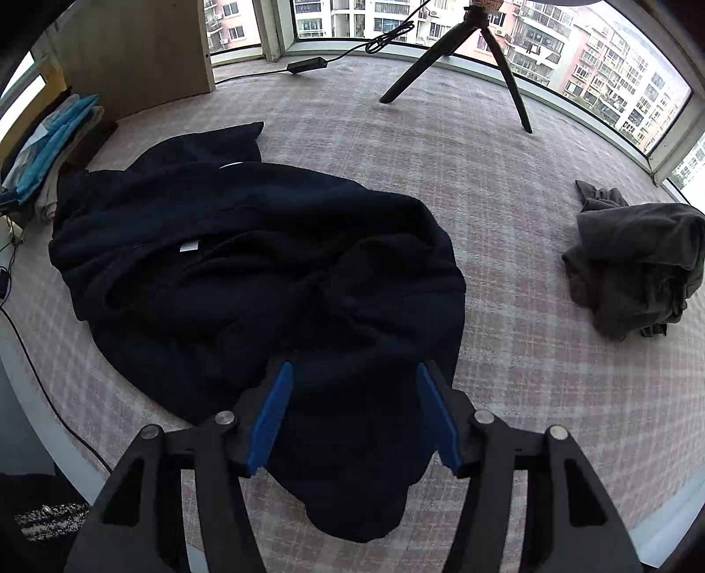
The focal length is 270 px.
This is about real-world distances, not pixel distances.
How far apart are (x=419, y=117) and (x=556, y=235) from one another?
198 mm

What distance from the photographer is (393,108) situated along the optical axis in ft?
0.874

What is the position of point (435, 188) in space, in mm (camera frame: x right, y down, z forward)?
(73, -93, 219)

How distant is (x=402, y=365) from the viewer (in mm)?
152

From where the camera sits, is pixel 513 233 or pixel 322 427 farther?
pixel 513 233

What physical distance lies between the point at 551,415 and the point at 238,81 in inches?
23.82

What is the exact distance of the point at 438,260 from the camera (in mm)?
173

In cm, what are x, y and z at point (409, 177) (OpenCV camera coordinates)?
(5.1, -10.4, 22.4)

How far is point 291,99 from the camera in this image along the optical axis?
285 millimetres

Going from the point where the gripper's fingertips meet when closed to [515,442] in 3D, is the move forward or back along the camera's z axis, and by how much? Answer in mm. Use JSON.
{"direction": "back", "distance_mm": 66}

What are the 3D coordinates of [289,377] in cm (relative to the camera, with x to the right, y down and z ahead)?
(-2.6, 3.5, 10.6)

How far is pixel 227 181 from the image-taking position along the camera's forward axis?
0.703 feet

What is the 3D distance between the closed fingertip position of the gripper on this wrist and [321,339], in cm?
4.1

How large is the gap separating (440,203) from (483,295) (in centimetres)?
8.6

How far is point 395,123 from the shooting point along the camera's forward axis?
0.255m

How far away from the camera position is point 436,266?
0.172 metres

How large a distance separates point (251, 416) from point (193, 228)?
0.175 meters

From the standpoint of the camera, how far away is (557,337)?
0.557 ft

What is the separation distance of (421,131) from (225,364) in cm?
28.6

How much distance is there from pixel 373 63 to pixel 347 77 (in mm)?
77

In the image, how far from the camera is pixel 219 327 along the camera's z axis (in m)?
0.168

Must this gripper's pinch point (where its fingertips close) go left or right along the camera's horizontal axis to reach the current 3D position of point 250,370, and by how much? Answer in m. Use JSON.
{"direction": "left", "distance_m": 0.066}

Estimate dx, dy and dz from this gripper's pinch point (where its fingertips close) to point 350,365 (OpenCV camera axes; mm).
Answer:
(-2, 4, 21)

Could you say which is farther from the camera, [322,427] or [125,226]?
[125,226]

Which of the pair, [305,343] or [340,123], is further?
[340,123]
